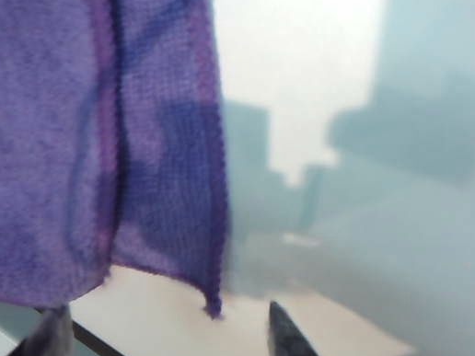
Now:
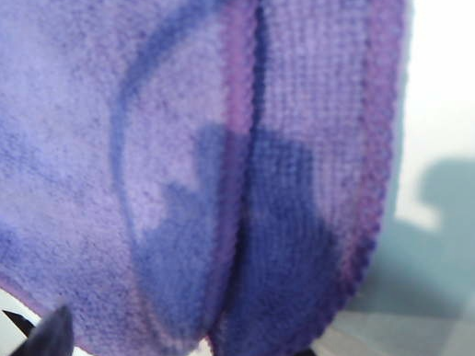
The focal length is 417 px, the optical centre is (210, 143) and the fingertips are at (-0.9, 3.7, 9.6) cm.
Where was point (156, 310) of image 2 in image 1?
[57, 242]
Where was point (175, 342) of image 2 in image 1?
[77, 266]
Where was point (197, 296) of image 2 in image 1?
[91, 218]
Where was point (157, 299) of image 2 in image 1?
[57, 232]
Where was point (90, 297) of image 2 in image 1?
out of view
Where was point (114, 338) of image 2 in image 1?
[23, 279]
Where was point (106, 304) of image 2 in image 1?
[13, 252]
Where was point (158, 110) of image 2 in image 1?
[43, 60]
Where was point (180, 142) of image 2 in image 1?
[64, 85]
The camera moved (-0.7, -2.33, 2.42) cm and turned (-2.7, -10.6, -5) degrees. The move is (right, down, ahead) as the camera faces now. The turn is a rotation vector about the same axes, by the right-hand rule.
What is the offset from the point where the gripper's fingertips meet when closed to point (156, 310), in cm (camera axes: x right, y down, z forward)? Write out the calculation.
Match in image 1: (57, 242)
Lens distortion: small
Without the rotation = (57, 242) rotated by (2.7, 10.6, 5) degrees = (134, 207)
Parallax in y = 207 − 310 = -103 px
Pixels from centre = 207 − 143 = 64 px
Depth = (focal length × move down − pixels from centre × move ahead) / parallax = (417 × (-2.33) − 64 × 2.42) / (-103) = (-971.61 − 154.88) / (-103) = -1126.49 / (-103) = 10.9 cm
Right of the camera = (x − centre x) × depth / focal length = (156 − 210) × 10.9 / 417 = -1.4 cm
Down from the camera = (y − centre y) × depth / focal length = (310 − 143) × 10.9 / 417 = 4.4 cm
Offset = (right, down, depth) − fingertips = (-1.4, 4.4, 10.9) − (-0.9, 3.7, 9.6) = (-0.5, 0.7, 1.3) cm
Between the fingers? maybe
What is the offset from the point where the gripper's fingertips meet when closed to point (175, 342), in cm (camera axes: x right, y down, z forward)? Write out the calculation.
Match in image 1: (77, 266)
Lens distortion: small
Without the rotation = (77, 266) rotated by (2.7, 10.6, 5) degrees = (150, 232)
Parallax in y = 232 − 342 = -110 px
Pixels from centre = 232 − 143 = 89 px
Depth = (focal length × move down − pixels from centre × move ahead) / parallax = (417 × (-2.33) − 89 × 2.42) / (-110) = (-971.61 − 215.38) / (-110) = -1186.99 / (-110) = 10.8 cm
Right of the camera = (x − centre x) × depth / focal length = (175 − 210) × 10.8 / 417 = -0.9 cm
Down from the camera = (y − centre y) × depth / focal length = (342 − 143) × 10.8 / 417 = 5.2 cm
Offset = (right, down, depth) − fingertips = (-0.9, 5.2, 10.8) − (-0.9, 3.7, 9.6) = (0.0, 1.5, 1.2) cm
Between the fingers? no
